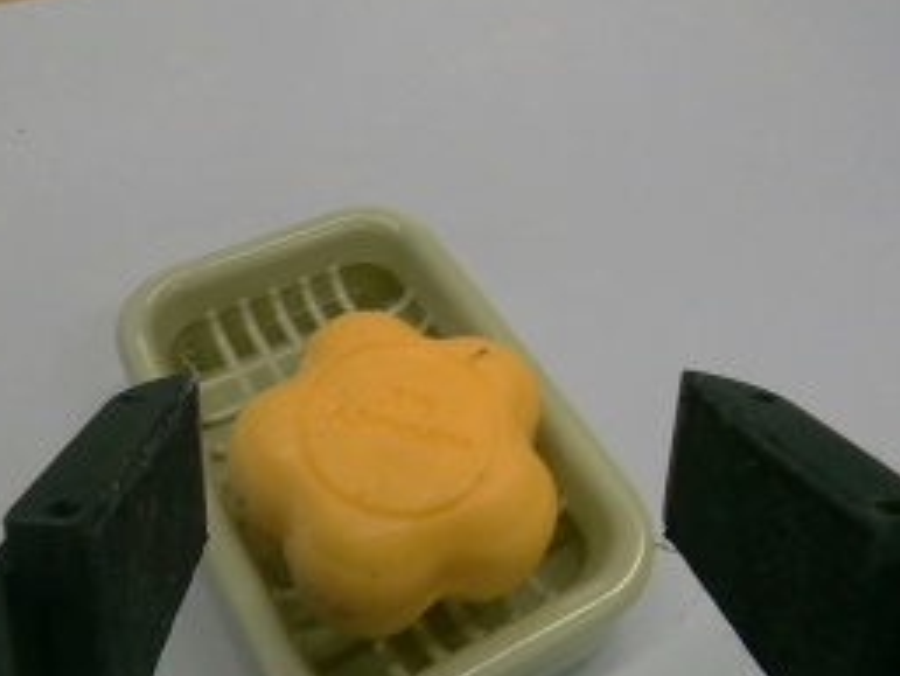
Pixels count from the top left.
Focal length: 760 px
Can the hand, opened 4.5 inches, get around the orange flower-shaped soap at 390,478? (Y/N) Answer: Y
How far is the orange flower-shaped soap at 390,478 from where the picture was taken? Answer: 5.2 inches
